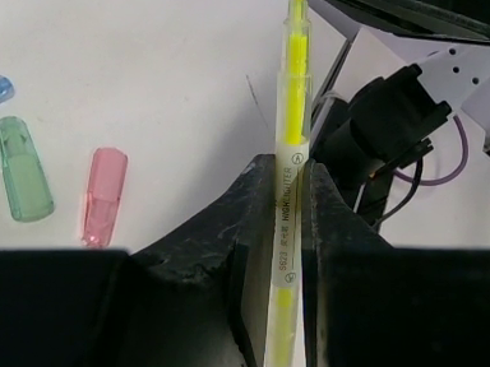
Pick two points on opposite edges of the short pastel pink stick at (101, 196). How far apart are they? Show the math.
Physical span ≈ 2.5 cm
Edges: (86, 194), (119, 200)
Span in pixels = √((119 − 86)² + (200 − 194)²) = 34 px
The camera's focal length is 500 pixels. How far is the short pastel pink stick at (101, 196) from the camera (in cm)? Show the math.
Depth = focal length × physical span ÷ span in pixels = 500 × 2.5 ÷ 34 = 36.8 cm
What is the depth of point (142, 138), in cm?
44.9
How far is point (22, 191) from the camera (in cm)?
35.6
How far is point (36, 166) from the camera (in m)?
0.372
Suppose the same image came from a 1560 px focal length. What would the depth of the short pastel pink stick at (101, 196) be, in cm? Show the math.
Depth = focal length × physical span ÷ span in pixels = 1560 × 2.5 ÷ 34 = 114.7 cm
